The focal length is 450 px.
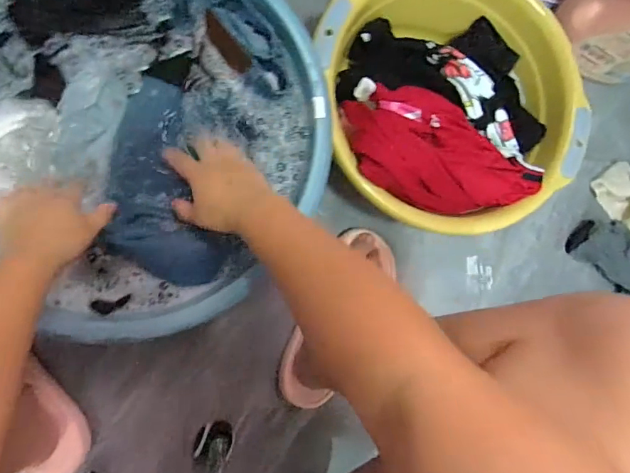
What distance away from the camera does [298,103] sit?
0.54 m

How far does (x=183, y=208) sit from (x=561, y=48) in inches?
22.49

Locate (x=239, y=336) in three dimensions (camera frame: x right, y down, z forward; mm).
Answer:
(-115, 146, 675)

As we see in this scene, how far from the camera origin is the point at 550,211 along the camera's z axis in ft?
2.58

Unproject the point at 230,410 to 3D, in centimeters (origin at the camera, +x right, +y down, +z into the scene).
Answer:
(-12.5, 24.5, 66.3)

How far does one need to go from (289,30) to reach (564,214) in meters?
0.58

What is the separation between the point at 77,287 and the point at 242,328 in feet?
0.86

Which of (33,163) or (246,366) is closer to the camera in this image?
(33,163)

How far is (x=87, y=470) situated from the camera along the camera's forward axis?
0.60 metres

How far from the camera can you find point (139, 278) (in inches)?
19.42

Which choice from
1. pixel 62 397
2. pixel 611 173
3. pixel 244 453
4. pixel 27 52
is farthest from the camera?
pixel 611 173

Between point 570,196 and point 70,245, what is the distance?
2.583 ft

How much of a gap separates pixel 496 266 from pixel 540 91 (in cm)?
29.1

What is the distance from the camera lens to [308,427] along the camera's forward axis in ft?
2.25

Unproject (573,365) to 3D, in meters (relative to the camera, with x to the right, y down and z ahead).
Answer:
(0.152, 0.075, 0.286)

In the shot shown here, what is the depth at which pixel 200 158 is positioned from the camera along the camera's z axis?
0.49 m

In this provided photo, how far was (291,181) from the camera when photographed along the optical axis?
1.753 feet

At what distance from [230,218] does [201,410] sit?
36.3cm

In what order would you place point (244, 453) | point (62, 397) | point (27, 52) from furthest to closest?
1. point (244, 453)
2. point (62, 397)
3. point (27, 52)

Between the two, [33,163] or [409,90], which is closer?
[33,163]

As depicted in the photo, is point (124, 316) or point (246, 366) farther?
point (246, 366)

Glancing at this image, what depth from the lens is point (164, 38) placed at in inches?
19.71

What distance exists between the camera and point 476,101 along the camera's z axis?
62.2 centimetres
